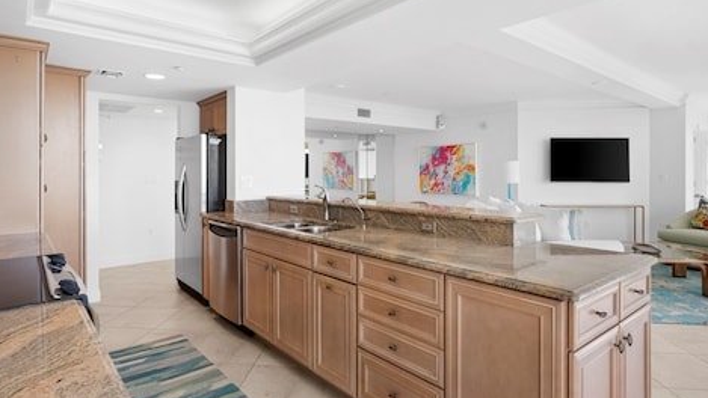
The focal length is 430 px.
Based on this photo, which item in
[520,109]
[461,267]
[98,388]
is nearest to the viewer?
[98,388]

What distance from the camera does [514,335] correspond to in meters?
1.62

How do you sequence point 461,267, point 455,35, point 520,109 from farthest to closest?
point 520,109 > point 455,35 > point 461,267

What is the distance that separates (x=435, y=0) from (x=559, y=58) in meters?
2.11

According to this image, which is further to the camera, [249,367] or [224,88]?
[224,88]

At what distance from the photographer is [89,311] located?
1307mm

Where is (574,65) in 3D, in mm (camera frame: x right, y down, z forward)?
(1952, -1196, 3950)

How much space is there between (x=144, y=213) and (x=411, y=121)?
449 cm

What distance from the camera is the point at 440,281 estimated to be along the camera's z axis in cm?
184

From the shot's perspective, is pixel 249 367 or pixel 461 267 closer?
pixel 461 267

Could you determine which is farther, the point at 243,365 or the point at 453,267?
the point at 243,365

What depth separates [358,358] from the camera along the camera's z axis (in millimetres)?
2256

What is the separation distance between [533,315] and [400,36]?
1.74 metres

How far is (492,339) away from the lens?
5.53 ft

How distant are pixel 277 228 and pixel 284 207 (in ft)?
3.37

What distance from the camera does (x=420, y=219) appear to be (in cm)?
272

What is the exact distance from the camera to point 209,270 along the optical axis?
3.89 metres

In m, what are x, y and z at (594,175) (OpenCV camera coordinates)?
(3.69, -0.37, 6.95)

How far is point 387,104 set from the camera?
6.83 metres

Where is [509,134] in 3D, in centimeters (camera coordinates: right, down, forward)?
(248, -104, 711)

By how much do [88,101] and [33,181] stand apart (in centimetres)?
182

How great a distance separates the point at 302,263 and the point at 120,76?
233 cm

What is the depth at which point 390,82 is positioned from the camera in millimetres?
5152
